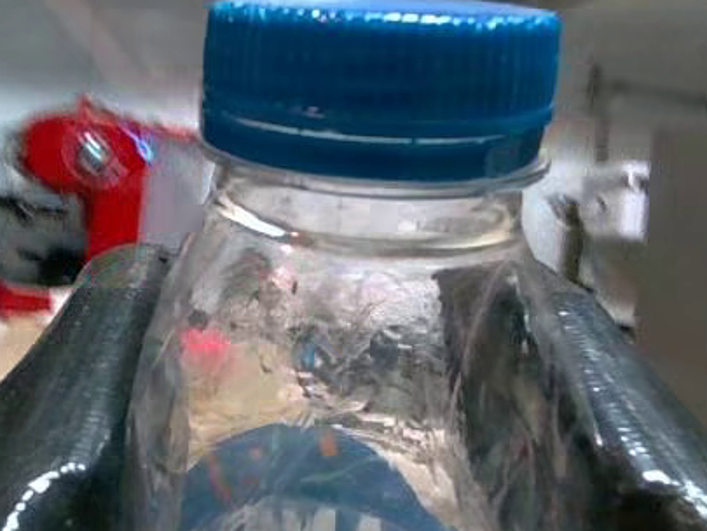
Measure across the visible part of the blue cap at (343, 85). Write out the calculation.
Physical size ≈ 3.4 cm
Edge pixels: (203, 78), (554, 97)
Size in the image = √((554 - 203)² + (97 - 78)²) = 352 px
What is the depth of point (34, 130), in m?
0.89
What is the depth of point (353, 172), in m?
0.06
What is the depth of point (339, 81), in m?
0.06
